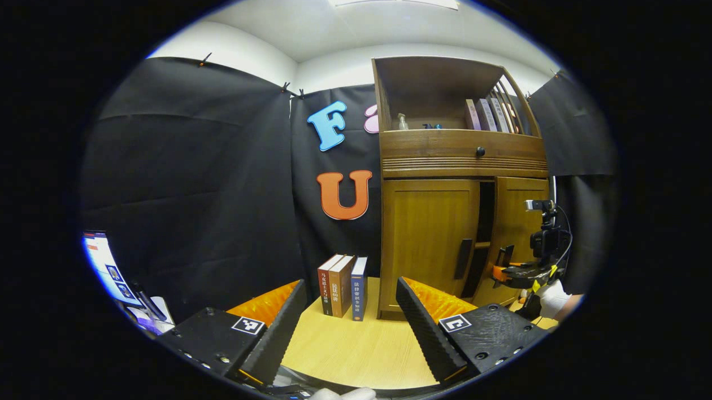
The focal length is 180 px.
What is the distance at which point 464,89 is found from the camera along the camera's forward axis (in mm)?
557

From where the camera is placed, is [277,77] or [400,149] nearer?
[400,149]

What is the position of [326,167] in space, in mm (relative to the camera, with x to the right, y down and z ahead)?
(-164, -203, 977)

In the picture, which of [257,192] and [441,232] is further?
[257,192]

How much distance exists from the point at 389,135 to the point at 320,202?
0.650m

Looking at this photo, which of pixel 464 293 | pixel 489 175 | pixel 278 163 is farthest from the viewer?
pixel 278 163

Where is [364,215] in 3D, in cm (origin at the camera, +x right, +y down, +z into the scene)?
(4.7, 9.5, 95.1)

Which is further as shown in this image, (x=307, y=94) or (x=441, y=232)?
(x=307, y=94)

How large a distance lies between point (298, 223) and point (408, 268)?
0.736 metres

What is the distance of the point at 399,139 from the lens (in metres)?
0.447

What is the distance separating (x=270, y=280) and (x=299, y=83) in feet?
4.983

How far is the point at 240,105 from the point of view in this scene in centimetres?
63.5

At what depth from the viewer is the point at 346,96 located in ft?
3.025

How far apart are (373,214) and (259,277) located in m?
0.707

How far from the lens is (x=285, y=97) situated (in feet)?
2.868

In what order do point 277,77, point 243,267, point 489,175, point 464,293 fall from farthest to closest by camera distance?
point 277,77 > point 243,267 > point 464,293 > point 489,175

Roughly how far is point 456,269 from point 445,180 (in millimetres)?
275

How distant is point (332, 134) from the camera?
95.5 centimetres

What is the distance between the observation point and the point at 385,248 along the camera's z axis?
1.587 feet

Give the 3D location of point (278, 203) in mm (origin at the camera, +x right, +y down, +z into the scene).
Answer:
(-401, 23, 879)

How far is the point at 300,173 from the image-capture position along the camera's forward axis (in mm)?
989

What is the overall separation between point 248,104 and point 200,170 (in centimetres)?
45.1

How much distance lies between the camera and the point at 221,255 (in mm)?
579
